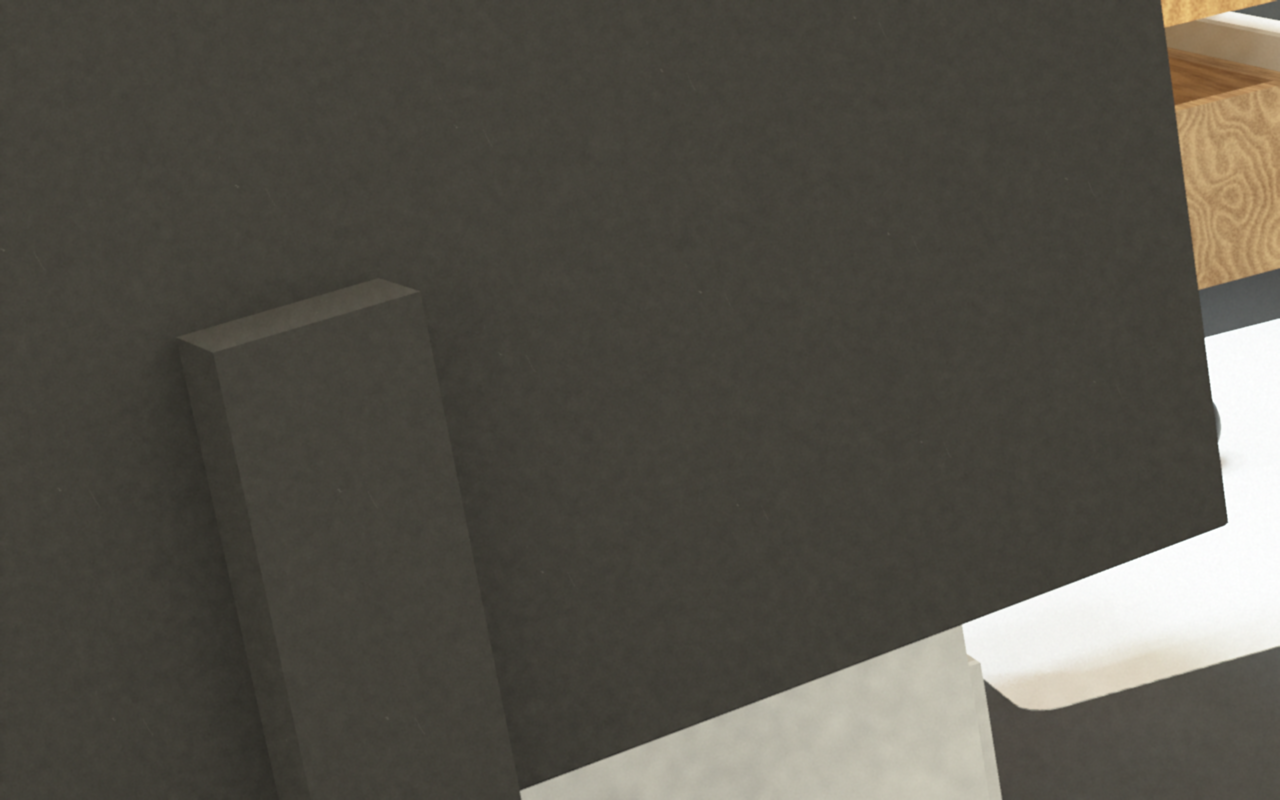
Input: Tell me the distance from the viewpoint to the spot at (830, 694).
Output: 978 millimeters
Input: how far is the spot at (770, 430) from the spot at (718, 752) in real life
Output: 147 millimeters
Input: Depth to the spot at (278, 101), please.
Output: 778 millimeters
